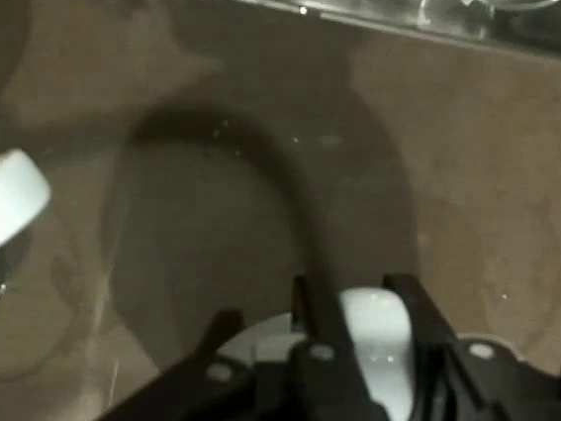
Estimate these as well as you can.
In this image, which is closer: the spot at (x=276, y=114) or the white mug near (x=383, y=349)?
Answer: The white mug near (x=383, y=349)
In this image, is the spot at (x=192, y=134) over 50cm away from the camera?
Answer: Nope
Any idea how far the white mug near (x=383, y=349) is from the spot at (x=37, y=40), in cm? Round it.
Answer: 12cm
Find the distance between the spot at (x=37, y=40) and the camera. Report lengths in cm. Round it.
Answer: 19cm
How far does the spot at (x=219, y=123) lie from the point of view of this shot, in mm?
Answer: 204mm
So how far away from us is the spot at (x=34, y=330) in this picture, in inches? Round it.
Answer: 9in
